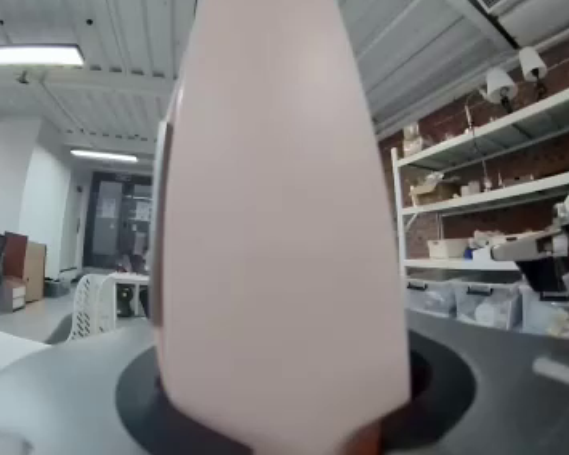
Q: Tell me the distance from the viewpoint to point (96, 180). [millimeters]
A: Around 4256 millimeters.
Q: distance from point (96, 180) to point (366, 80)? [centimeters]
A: They're about 530.2 centimeters apart.
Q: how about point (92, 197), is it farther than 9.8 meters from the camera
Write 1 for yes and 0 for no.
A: 0
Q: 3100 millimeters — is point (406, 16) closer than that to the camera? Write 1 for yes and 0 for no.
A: 1
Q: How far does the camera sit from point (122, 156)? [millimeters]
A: Roughly 3423 millimeters.
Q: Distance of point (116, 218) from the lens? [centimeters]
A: 445.1 centimeters from the camera.
